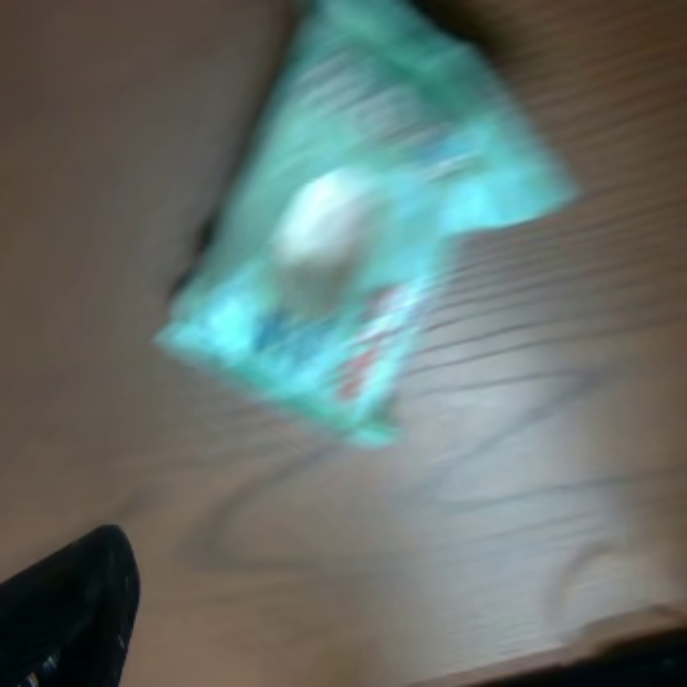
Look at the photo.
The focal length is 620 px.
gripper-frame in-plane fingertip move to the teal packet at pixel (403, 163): left by 8 millimetres, up by 48 millimetres
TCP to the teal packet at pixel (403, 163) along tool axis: 84 millimetres
